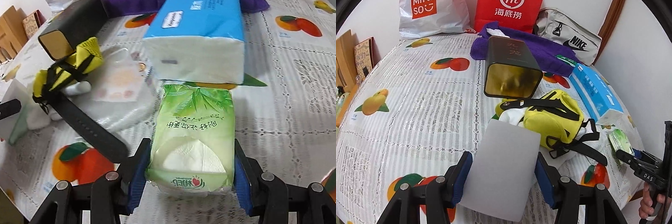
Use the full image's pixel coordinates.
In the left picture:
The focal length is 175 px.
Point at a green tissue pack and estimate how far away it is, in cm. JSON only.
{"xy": [193, 132], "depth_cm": 10.4}
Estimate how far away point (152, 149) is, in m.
0.103
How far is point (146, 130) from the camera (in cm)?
15.0
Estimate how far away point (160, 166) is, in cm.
9.5
